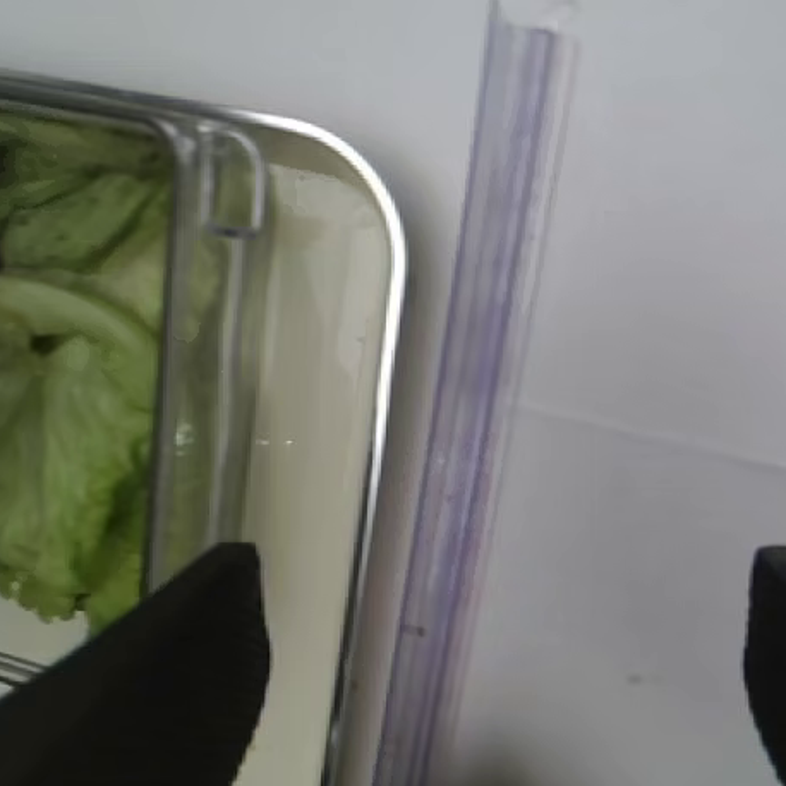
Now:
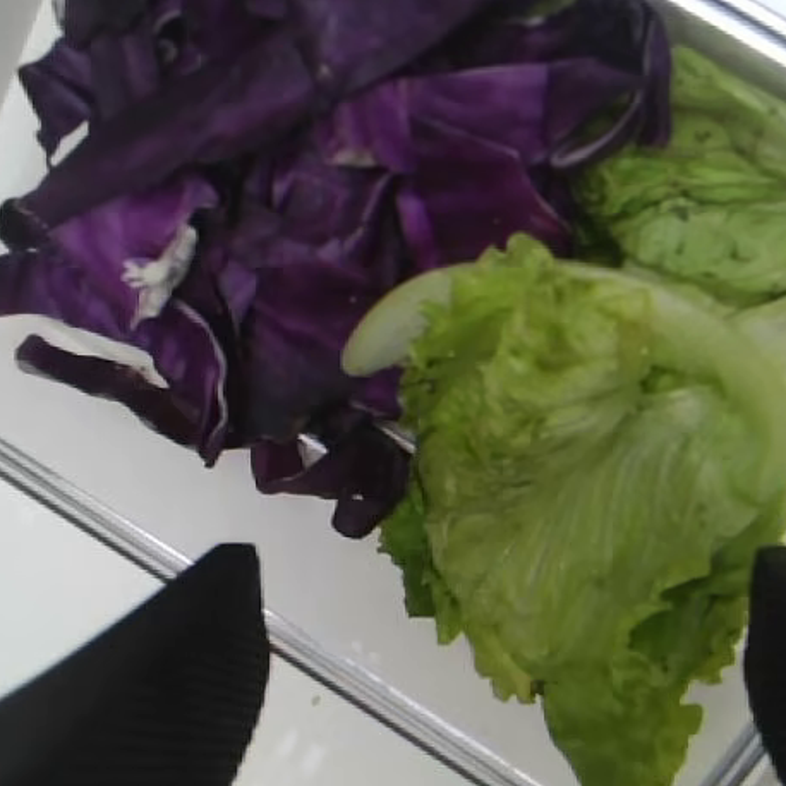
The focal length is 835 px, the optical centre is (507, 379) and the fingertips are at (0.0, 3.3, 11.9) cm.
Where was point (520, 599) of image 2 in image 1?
[32, 541]
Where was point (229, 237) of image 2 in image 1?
out of view
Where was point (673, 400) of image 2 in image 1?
[63, 356]
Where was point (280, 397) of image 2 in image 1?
out of view
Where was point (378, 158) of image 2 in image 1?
out of view
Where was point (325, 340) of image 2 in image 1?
out of view
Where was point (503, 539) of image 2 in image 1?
out of view
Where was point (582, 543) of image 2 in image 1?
[62, 484]
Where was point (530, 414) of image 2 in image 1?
out of view
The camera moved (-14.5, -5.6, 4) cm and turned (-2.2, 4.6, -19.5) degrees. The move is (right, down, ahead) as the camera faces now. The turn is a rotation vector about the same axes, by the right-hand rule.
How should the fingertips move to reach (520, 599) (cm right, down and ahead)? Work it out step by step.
Match in image 1: (32, 541)
Lens distortion: small
Without the rotation = (32, 541) rotated by (2.2, -4.6, 19.5) degrees = (-82, 329)
Parallax in x = -82 − 520 = -602 px
Pixels from centre = -82 − 507 = -589 px
Depth = (focal length × move right − pixels from centre × move ahead) / parallax = (835 × (-14.5) − (-589) × 4) / (-602) = (-12107.5 − (-2356)) / (-602) = -9751.5 / (-602) = 16.2 cm
Right of the camera = (x − centre x) × depth / focal length = (520 − 507) × 16.2 / 835 = 0.3 cm
Down from the camera = (y − centre y) × depth / focal length = (599 − 379) × 16.2 / 835 = 4.3 cm
Offset = (right, down, depth) − fingertips = (0.3, 4.3, 16.2) − (0.0, 3.3, 11.9) = (0.3, 1.0, 4.3) cm
Between the fingers? no
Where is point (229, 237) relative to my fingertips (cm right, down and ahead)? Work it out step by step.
Match in image 1: out of view, so can't triangulate
Estimated depth ≈ 17.3 cm
Right of the camera = (x − centre x) × depth / focal length = (229 − 507) × 17.3 / 835 = -5.8 cm
Down from the camera = (y − centre y) × depth / focal length = (237 − 379) × 17.3 / 835 = -2.9 cm
Offset = (right, down, depth) − fingertips = (-5.8, -2.9, 17.3) − (0.0, 3.3, 11.9) = (-5.8, -6.2, 5.4) cm
Between the fingers? no
